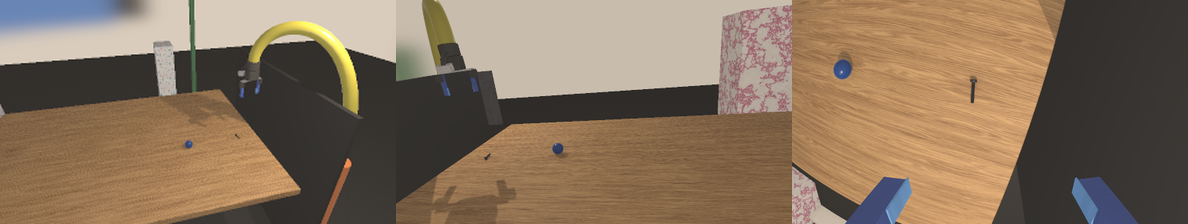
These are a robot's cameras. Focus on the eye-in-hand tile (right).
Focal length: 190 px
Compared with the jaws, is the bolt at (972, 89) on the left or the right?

Left

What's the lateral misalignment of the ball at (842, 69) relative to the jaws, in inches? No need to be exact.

Left 11 in

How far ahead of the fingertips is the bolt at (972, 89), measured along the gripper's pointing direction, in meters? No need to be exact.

0.23 m

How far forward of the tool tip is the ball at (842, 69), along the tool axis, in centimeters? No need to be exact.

22 cm

